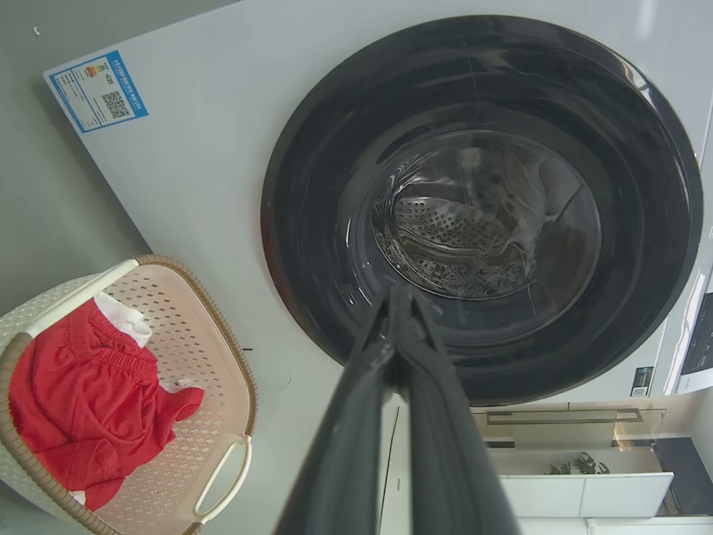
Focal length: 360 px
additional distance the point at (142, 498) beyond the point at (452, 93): 0.102 m
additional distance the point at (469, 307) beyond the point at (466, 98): 0.169 m
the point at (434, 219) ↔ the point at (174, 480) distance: 0.475 m
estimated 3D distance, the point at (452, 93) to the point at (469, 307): 0.292 m
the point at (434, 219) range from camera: 0.470 m
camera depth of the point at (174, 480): 0.462 m
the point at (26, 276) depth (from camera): 0.430 m
